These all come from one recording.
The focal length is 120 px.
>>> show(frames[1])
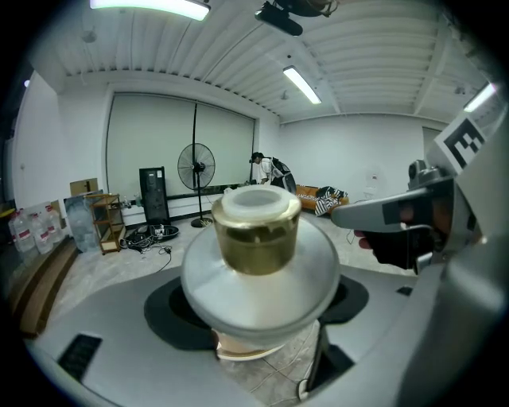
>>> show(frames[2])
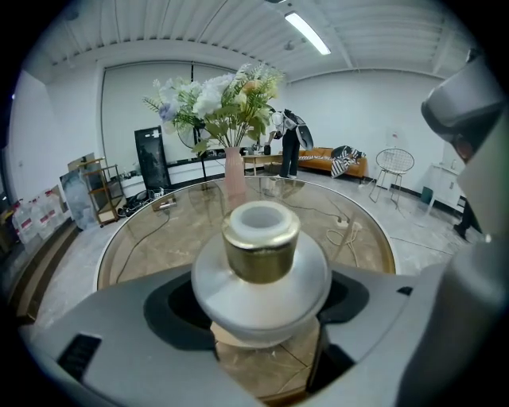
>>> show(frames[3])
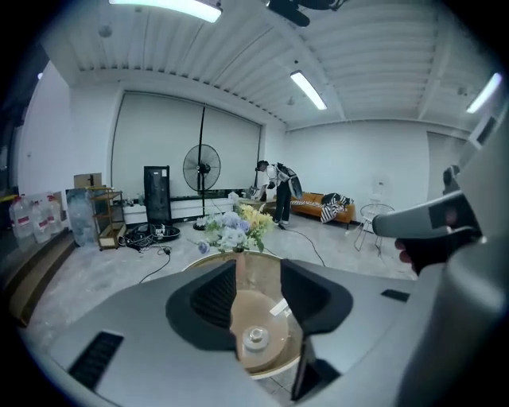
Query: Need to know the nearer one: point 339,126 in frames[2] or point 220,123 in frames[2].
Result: Point 220,123 in frames[2]
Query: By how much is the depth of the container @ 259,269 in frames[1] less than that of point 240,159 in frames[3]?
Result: 292 centimeters
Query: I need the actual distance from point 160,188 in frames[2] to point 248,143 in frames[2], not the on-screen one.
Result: 229 centimeters
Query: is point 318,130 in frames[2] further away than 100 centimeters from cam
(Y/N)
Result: Y
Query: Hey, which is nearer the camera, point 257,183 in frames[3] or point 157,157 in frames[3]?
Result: Point 157,157 in frames[3]
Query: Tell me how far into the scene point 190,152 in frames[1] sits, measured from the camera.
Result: 180 centimeters
